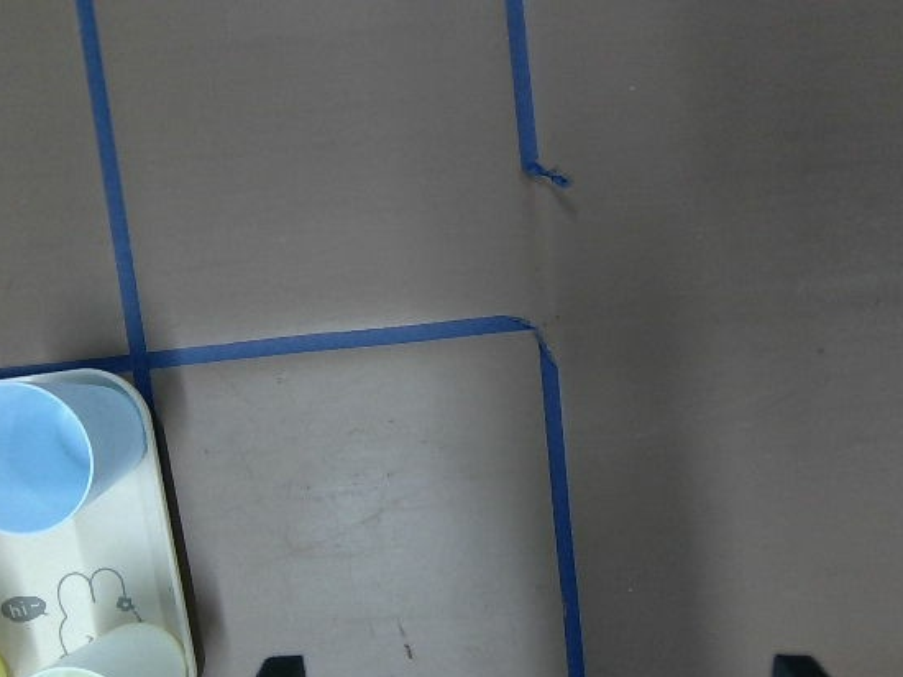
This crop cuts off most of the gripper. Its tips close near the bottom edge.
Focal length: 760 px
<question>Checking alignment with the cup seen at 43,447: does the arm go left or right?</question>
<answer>Left.</answer>
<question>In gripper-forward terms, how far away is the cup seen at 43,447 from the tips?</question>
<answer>Approximately 10.8 inches.</answer>
